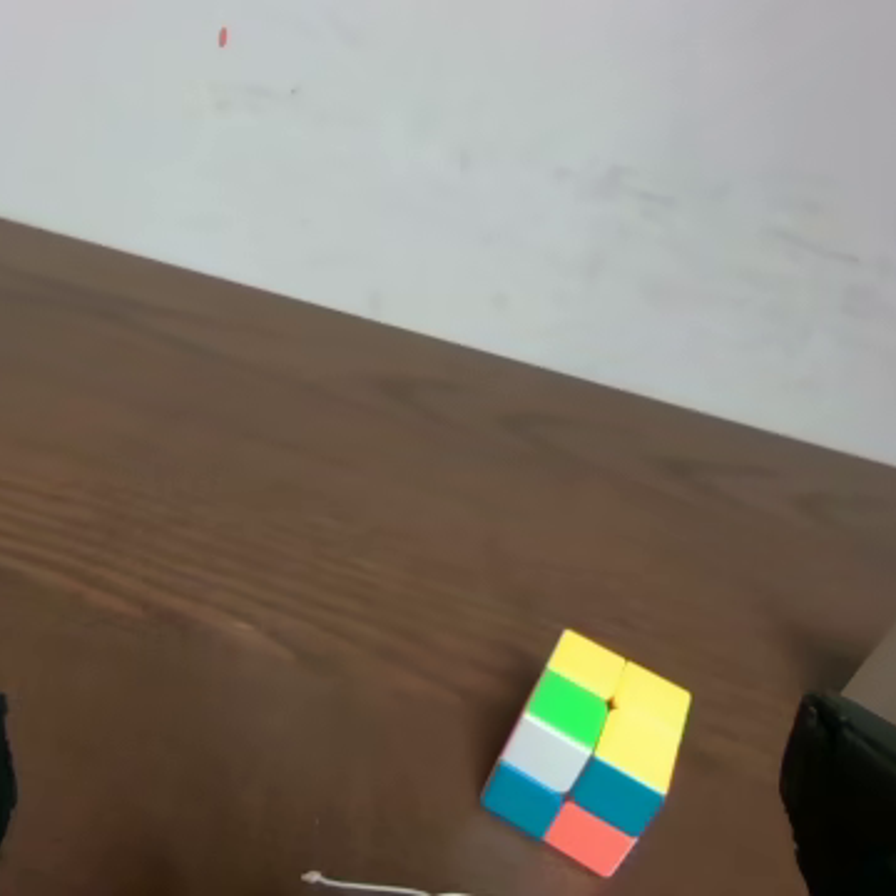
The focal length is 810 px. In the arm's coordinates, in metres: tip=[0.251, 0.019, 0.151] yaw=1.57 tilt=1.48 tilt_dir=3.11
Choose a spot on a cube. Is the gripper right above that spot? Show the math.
Cube: pixel (576, 787)
Going straight down, the gripper lands: below the picture
Error right in the picture: about 0.097 m
Error up in the picture: about 0.101 m
Picture right, in the arm's axes = (cos(yaw), sin(yaw)) = (cos(1.57), sin(1.57)) = (0.001, 1.000)
Picture up, in the arm's axes = (-sin(yaw), cos(yaw)) = (-1.000, 0.001)
Move = error right * picture right + error up * picture up = 0.097 * (0.001, 1.000) + 0.101 * (-1.000, 0.001) = (-0.101, 0.097) m
New position = tip + move = (0.251, 0.019) + (-0.101, 0.097) = (0.150, 0.116) m
Distance to move = sqrt((-0.101)^2 + 0.097^2) = 0.140 m
Lined up (within 0.02 m)? 0.140 >= 0.02, so no
